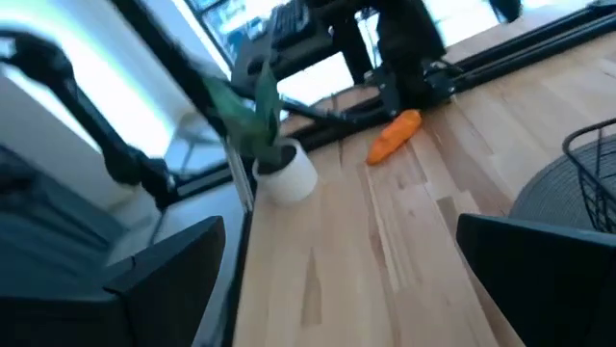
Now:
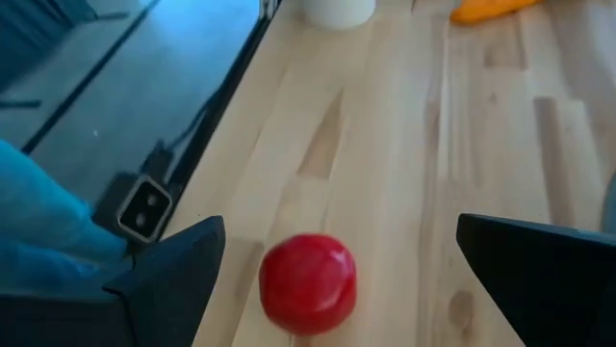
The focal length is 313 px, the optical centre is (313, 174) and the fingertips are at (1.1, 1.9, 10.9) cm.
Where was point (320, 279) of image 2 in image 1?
out of view
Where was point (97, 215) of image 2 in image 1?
out of view
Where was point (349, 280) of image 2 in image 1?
out of view
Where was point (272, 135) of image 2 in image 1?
[277, 302]
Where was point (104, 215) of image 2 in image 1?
out of view
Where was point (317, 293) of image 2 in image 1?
out of view
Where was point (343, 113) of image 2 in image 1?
[317, 266]
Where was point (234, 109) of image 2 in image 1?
[248, 292]
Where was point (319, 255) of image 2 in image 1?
out of view
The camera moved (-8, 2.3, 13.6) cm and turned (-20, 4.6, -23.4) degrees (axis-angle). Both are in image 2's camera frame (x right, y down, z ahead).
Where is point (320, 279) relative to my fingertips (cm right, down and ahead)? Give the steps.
Same point in image 1: out of view, so can't triangulate
Depth by eye ≈ 18.7 cm
Right of the camera = (x - centre x) * depth / focal length = (320 - 313) * 18.7 / 313 = 0.4 cm
Down from the camera = (y - centre y) * depth / focal length = (279 - 174) * 18.7 / 313 = 6.3 cm
Offset = (right, down, depth) - fingertips = (0.4, 6.3, 18.7) - (1.1, 1.9, 10.9) = (-0.7, 4.4, 7.8) cm
Is that point where the fingertips would close? no
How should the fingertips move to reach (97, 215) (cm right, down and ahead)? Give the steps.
Same point in image 1: out of view, so can't triangulate
Depth by eye ≈ 22.7 cm
Right of the camera ≈ -15.9 cm
Down from the camera ≈ 3.0 cm
Offset = (right, down, depth) - fingertips = (-15.9, 3.0, 22.7) - (1.1, 1.9, 10.9) = (-17.0, 1.1, 11.8) cm
Is that point where the fingertips would close? no
